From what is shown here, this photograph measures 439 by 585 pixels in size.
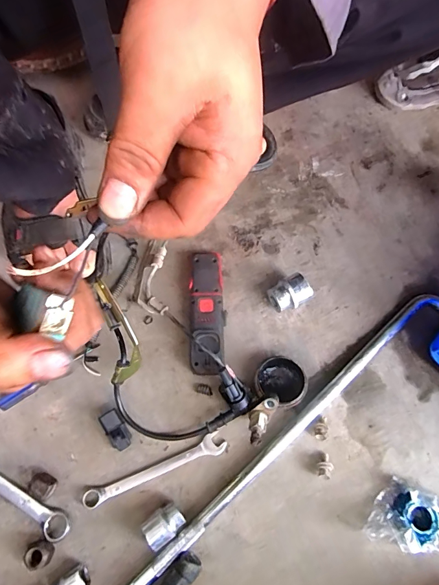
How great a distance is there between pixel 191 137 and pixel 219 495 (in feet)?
1.177

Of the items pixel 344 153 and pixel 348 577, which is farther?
pixel 344 153

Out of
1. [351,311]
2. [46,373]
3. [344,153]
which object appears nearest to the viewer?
[46,373]

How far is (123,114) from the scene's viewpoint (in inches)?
5.99

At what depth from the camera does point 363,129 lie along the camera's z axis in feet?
1.941

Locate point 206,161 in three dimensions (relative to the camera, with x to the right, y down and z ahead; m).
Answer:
(-0.006, -0.059, 0.168)

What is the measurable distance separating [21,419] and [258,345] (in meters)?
0.281

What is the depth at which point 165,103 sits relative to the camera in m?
0.147

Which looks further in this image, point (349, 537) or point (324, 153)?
point (324, 153)

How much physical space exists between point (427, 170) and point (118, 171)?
0.551 m

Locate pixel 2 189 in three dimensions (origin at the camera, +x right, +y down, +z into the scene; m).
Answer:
(-0.174, -0.082, 0.302)

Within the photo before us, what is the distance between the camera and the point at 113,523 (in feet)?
1.261

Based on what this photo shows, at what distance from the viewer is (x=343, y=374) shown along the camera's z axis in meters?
0.431

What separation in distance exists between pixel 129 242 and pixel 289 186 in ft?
0.803

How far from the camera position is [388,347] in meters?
0.465

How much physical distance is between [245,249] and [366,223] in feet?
0.578

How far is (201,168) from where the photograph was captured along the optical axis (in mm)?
170

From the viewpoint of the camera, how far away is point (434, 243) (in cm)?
51.8

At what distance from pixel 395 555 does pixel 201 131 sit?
445 mm

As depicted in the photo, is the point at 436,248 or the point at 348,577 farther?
the point at 436,248

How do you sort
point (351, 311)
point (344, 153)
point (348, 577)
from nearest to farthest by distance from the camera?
point (348, 577)
point (351, 311)
point (344, 153)

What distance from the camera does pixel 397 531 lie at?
0.377 m

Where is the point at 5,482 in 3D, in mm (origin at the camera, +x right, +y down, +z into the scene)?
(-222, 197, 390)
